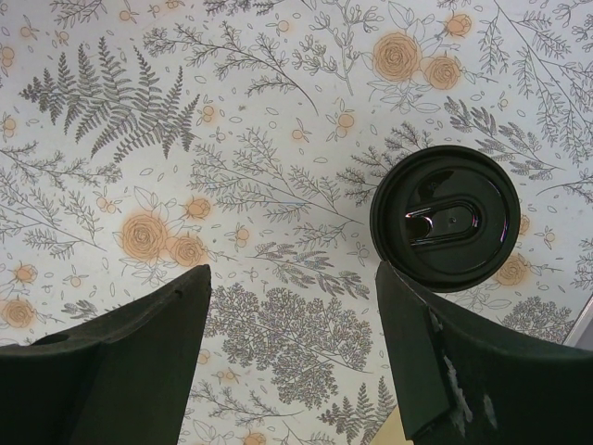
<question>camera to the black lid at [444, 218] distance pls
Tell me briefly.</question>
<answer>Around 21.0 cm.</answer>
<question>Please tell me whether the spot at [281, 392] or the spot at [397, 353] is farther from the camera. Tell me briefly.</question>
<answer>The farther one is the spot at [281, 392].</answer>
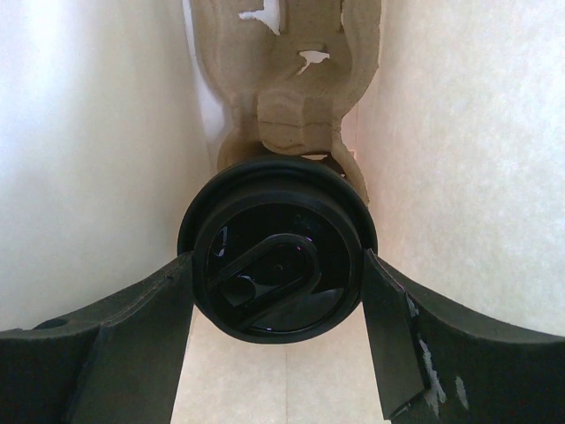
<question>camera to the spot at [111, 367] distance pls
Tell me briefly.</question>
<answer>Around 7.4 cm.</answer>
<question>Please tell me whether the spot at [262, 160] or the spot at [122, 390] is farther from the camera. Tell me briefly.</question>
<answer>The farther one is the spot at [262, 160].</answer>
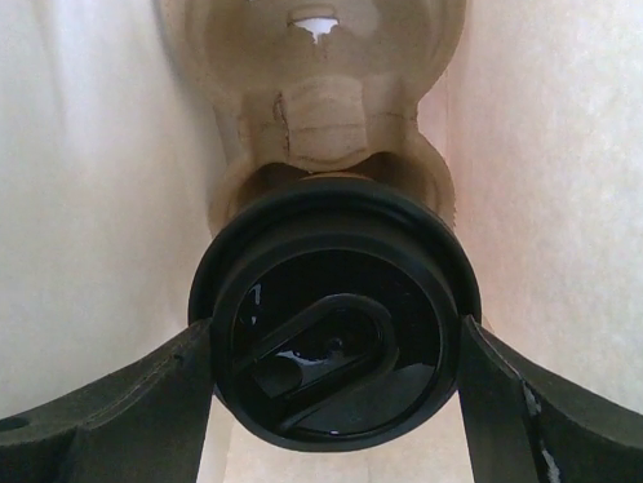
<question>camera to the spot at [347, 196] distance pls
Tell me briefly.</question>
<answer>Around 12.7 cm.</answer>
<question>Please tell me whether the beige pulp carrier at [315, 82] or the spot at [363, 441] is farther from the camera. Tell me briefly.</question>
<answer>The farther one is the beige pulp carrier at [315, 82].</answer>
